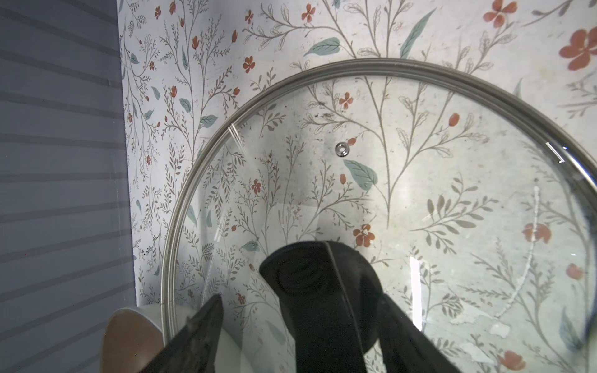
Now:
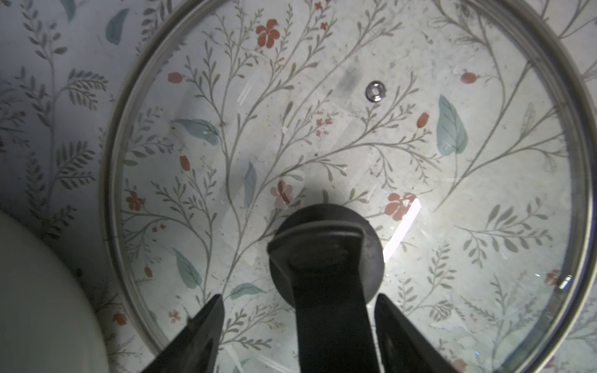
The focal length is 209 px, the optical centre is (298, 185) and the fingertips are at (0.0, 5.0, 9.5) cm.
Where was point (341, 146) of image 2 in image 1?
[312, 218]
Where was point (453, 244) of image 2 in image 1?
[418, 245]
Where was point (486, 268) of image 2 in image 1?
[460, 251]
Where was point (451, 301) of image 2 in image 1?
[453, 293]
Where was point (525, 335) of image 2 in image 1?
[560, 303]
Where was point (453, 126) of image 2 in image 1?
[361, 171]
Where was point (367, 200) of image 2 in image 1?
[342, 242]
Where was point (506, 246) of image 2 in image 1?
[461, 226]
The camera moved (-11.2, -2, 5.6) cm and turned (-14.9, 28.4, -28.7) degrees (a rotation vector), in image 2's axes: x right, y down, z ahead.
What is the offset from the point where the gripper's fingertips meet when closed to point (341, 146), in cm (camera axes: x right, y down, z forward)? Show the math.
In image 1: (312, 218)
Lens distortion: small
Without the rotation = (312, 218) rotated by (14.9, -28.4, 28.7) degrees = (201, 140)
Disparity in x = 201 − 341 = -140 px
Pixels from centre = 201 − 298 = -97 px
Depth = (focal length × move right − pixels from centre × move ahead) / disparity = (209 × (-11.2) − (-97) × 5.6) / (-140) = (-2340.8 − (-543.2)) / (-140) = -1797.6 / (-140) = 12.8 cm
Right of the camera = (x − centre x) × depth / focal length = (341 − 298) × 12.8 / 209 = 2.6 cm
Down from the camera = (y − centre y) × depth / focal length = (146 − 185) × 12.8 / 209 = -2.4 cm
From the fingertips = (right, down, depth) − fingertips = (2.6, -2.4, 12.8) − (0.0, 5.0, 9.5) = (2.6, -7.4, 3.3) cm
Between the fingers? no
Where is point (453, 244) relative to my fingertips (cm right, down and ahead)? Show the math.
In image 1: (418, 245)
Lens distortion: small
Without the rotation = (418, 245) rotated by (14.9, -28.4, 28.7) degrees = (281, 205)
Disparity in x = 281 − 453 = -172 px
Pixels from centre = 281 − 298 = -17 px
Depth = (focal length × move right − pixels from centre × move ahead) / disparity = (209 × (-11.2) − (-17) × 5.6) / (-172) = (-2340.8 − (-95.2)) / (-172) = -2245.6 / (-172) = 13.1 cm
Right of the camera ≈ 9.7 cm
Down from the camera ≈ 3.4 cm
From the fingertips = (right, down, depth) − fingertips = (9.7, 3.4, 13.1) − (0.0, 5.0, 9.5) = (9.7, -1.6, 3.6) cm
Between the fingers? no
